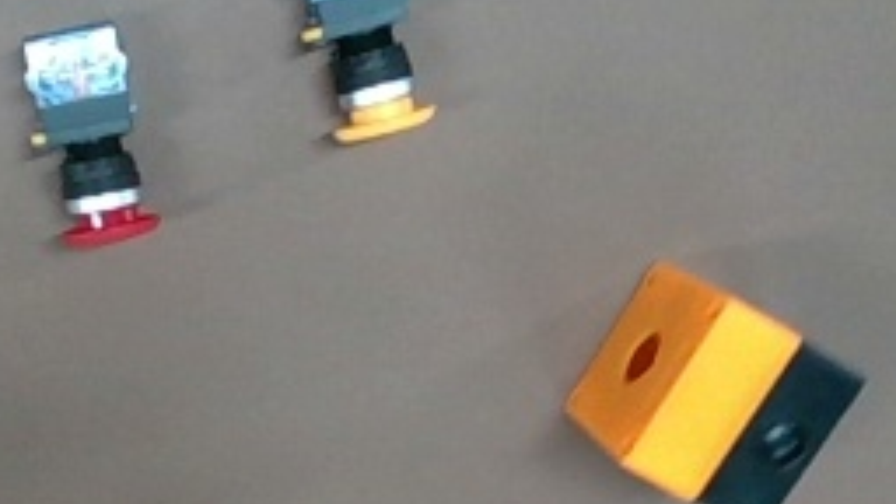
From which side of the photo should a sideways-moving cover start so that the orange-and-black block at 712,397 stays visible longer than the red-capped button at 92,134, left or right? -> left
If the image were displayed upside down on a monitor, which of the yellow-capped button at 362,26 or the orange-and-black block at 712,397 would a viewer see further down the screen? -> the yellow-capped button
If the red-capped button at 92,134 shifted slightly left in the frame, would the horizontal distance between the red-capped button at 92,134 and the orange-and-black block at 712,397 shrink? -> no
